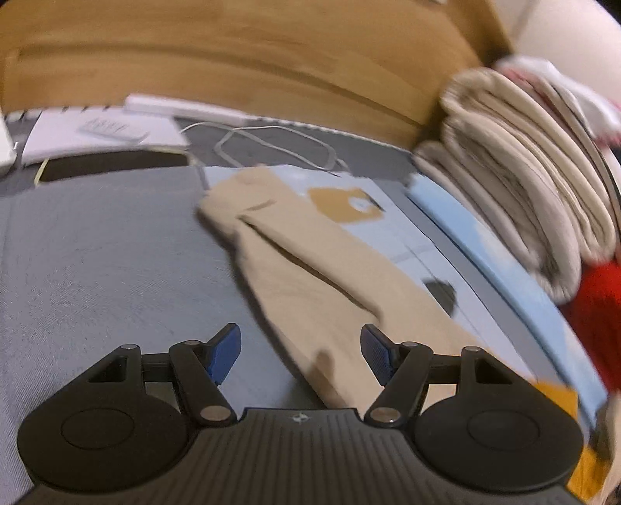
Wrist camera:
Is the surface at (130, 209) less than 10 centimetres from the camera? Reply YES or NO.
NO
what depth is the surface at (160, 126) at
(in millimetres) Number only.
318
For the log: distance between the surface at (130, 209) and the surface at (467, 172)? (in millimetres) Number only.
669
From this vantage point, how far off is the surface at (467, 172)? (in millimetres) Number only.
578
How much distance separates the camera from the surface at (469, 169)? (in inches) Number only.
22.5
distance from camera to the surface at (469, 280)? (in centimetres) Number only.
37.3
